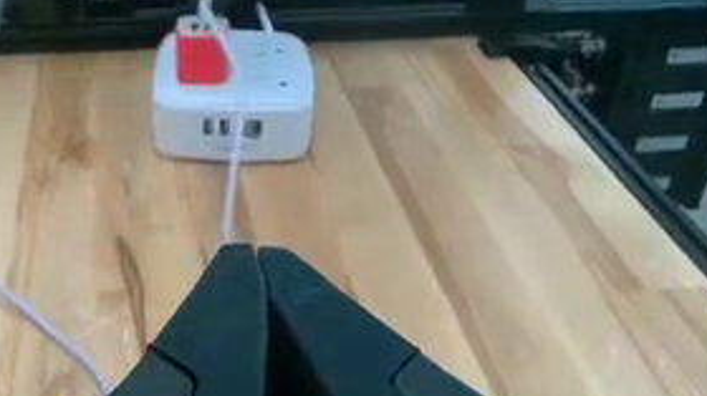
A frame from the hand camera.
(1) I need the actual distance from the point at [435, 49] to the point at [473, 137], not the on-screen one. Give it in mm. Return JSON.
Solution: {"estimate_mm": 129}
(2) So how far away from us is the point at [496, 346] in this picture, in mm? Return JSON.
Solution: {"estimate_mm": 413}
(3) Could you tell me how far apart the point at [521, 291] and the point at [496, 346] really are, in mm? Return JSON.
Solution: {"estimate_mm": 45}
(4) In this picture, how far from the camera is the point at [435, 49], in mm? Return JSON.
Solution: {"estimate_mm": 668}
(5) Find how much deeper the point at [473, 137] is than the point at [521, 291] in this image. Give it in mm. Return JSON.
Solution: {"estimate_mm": 119}
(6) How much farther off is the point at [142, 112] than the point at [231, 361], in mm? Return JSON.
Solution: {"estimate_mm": 476}
